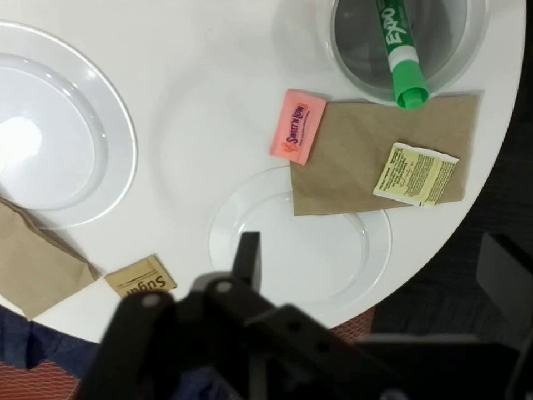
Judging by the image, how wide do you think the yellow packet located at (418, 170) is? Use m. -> 0.063 m
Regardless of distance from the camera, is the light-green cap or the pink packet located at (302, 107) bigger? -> the pink packet
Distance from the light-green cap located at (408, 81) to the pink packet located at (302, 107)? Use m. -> 0.138 m
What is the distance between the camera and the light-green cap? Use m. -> 0.223 m
